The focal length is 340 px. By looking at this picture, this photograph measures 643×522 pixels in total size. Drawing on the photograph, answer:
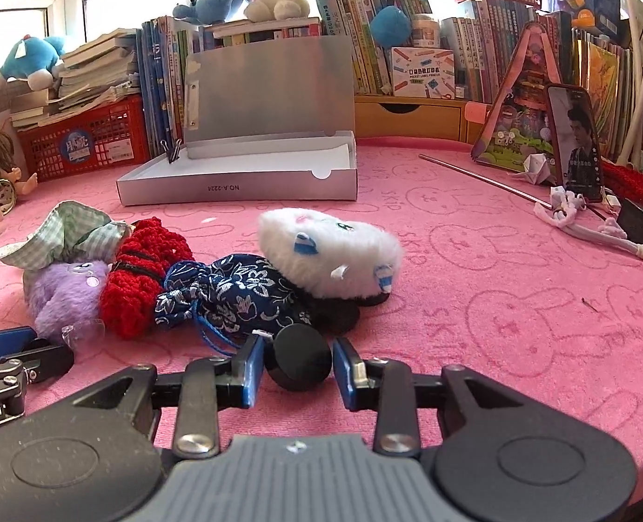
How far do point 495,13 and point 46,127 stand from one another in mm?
1003

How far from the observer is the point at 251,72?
0.56 m

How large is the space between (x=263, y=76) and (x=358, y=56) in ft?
0.64

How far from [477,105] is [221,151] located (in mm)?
450

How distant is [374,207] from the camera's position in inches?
14.13

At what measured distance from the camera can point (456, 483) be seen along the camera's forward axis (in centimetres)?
4.4

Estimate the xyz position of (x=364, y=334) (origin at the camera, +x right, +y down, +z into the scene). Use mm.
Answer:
(25, 43, 198)

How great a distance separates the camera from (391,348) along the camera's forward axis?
0.615 ft

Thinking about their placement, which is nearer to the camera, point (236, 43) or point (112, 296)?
point (112, 296)

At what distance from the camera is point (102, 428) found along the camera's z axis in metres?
0.05

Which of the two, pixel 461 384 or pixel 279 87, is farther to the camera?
pixel 279 87

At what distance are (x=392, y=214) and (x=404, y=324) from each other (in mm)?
163

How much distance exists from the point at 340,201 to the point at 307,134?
0.777ft

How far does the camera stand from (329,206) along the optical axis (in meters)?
0.36

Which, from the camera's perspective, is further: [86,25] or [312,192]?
[86,25]

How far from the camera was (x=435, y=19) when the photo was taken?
1.680 feet

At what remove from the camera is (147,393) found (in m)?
0.07

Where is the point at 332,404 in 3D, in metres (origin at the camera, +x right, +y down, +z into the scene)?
(0.006, 0.067, 0.153)

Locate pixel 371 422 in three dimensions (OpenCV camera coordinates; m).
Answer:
(0.024, 0.075, 0.147)

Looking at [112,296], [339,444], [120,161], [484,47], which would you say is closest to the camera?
[339,444]

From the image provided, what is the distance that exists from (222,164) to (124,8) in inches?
26.33

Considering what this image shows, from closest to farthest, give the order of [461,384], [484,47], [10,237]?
[461,384] → [10,237] → [484,47]

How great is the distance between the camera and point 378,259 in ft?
0.62
